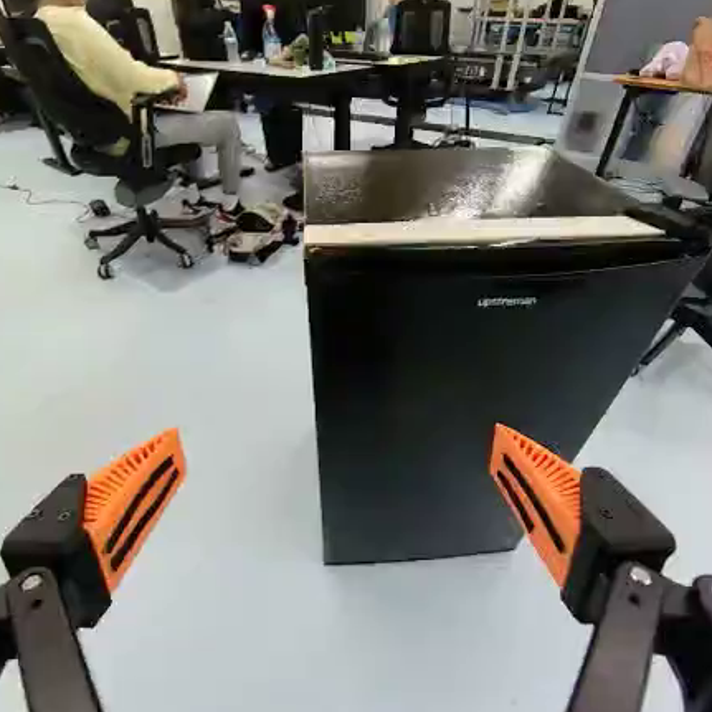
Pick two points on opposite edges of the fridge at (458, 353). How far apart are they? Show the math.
Physical size ≈ 45.1 cm
Edges: (310, 359), (647, 346)
Size in the image = √((647 − 310)² + (359 − 346)²) = 337 px
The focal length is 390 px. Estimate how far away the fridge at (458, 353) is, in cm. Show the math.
Distance from the camera = focal length × physical size / size in the image = 390 × 45.1 / 337 = 52.2 cm
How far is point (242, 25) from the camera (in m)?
2.113
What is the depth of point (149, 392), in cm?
133.7
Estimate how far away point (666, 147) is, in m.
2.779
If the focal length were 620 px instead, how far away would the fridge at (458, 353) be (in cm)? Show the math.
Distance from the camera = focal length × physical size / size in the image = 620 × 45.1 / 337 = 83.0 cm
